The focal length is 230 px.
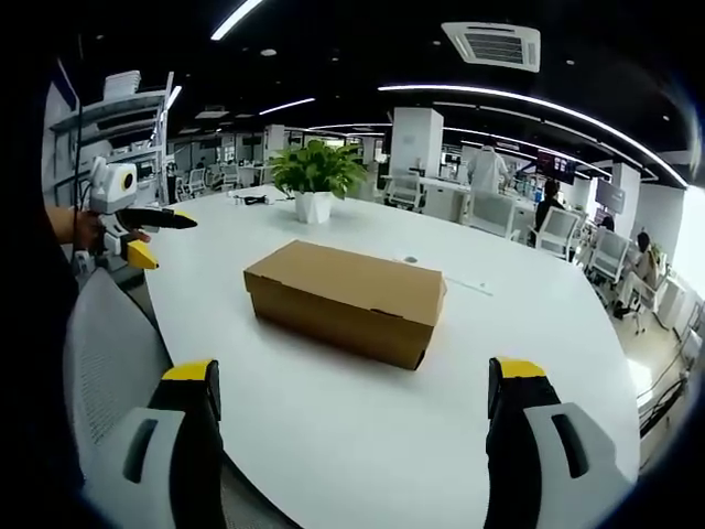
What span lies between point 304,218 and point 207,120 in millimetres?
6923

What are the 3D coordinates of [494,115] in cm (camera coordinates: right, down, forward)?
(333.1, -347.7, 397.1)

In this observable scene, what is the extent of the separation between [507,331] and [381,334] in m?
0.282

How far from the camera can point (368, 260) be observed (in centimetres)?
41.2

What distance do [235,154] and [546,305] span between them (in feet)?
24.708

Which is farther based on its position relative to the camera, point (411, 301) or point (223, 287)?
point (223, 287)

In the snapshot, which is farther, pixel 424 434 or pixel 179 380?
pixel 424 434

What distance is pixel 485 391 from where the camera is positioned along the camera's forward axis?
0.257 meters

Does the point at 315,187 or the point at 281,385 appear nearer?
the point at 281,385

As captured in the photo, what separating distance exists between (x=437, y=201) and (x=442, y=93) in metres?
2.917

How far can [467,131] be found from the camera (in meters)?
5.124

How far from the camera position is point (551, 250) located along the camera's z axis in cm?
176.8

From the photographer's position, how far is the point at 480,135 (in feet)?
16.591

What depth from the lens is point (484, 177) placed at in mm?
2254

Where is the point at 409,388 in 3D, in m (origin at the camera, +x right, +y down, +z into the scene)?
(0.075, 0.172, 0.275)

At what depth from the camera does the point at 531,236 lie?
6.609 ft

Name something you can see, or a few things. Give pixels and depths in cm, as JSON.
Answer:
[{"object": "shoe box", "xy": [347, 300], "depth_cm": 30.4}]

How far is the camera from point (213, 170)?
5.315 m
